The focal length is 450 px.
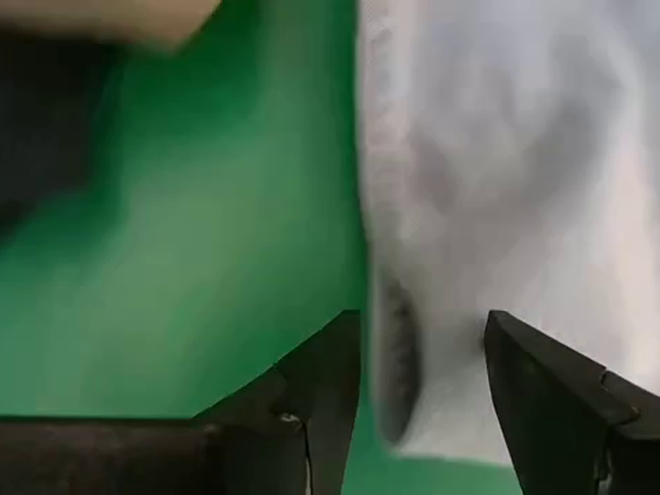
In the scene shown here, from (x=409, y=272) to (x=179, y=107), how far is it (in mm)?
90

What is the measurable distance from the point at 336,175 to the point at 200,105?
0.163ft

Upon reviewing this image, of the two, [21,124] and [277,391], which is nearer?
[277,391]

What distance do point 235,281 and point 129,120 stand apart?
0.196ft

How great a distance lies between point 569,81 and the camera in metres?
0.158

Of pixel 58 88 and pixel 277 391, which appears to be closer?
pixel 277 391

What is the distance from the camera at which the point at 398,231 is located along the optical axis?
137mm

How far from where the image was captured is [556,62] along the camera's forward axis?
0.160 metres

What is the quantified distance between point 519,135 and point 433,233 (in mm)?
49

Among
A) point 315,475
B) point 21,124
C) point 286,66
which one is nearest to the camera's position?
point 315,475

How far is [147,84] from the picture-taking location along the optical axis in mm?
147

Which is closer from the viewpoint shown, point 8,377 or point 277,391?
point 277,391

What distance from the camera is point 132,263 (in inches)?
5.42

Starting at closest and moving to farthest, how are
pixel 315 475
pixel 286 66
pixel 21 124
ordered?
1. pixel 315 475
2. pixel 21 124
3. pixel 286 66

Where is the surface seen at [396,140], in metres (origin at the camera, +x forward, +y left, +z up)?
(0.144, -0.022, 0.035)

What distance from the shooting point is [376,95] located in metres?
0.147

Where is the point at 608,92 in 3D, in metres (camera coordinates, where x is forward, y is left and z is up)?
(0.159, -0.105, 0.059)

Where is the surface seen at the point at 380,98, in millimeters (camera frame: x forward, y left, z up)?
(147, -17, 50)

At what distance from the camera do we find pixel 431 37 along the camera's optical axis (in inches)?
6.08

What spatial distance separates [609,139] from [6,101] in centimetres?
18.5

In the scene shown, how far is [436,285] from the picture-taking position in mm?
134

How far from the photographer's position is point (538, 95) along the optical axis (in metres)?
0.155

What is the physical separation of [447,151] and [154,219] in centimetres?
9.5
